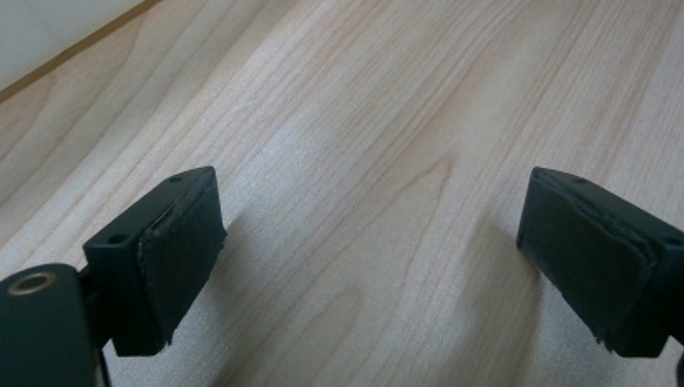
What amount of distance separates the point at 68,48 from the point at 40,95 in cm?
2.1

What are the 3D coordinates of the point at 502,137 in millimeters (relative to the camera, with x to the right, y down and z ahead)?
(51, -18, 114)

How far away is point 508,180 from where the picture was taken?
10.8 centimetres

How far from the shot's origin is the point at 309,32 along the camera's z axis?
133 mm

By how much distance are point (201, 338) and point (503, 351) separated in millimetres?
75

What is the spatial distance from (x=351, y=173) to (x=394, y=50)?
5.3cm

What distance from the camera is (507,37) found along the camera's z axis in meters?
0.133

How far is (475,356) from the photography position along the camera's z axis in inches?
3.45

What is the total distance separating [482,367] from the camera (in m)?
0.087

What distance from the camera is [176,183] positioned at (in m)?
0.081

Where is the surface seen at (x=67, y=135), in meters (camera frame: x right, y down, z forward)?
(-0.087, -0.018, 0.113)

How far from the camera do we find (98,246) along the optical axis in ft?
0.191

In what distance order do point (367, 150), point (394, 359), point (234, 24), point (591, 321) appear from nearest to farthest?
point (591, 321), point (394, 359), point (367, 150), point (234, 24)

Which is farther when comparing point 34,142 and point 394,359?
point 34,142

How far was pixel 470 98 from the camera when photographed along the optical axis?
0.120 meters

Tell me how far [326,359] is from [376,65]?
95 millimetres

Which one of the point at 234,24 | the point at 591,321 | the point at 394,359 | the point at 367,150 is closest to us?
the point at 591,321

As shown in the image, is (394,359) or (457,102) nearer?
(394,359)

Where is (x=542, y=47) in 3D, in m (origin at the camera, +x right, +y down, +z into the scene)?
(0.073, -0.054, 0.131)

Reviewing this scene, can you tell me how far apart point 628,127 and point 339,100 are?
0.095 m

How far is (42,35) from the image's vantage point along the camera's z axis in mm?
118

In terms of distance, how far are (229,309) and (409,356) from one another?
46 mm
